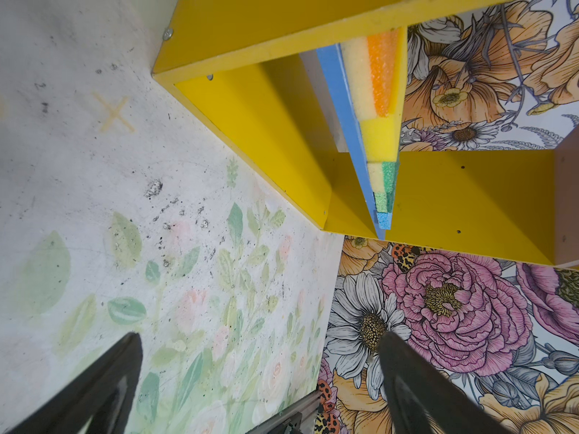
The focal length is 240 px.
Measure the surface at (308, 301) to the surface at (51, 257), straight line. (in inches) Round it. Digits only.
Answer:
21
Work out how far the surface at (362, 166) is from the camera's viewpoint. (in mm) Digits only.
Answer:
253
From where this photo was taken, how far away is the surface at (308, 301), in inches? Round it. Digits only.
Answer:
23
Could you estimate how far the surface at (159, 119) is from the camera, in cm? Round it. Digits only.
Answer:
19
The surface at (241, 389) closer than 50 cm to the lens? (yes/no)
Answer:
Yes.
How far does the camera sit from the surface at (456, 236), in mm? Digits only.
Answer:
516
